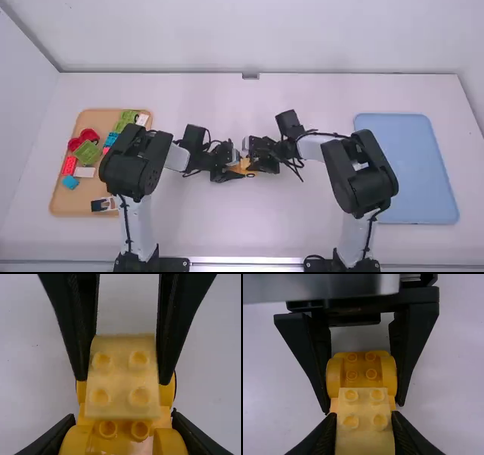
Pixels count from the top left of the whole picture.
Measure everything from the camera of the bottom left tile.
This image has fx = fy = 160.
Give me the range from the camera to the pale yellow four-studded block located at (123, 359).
About 3.1 inches.
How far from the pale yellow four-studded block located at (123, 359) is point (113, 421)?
1.2 inches
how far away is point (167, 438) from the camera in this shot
Around 2.8 inches.
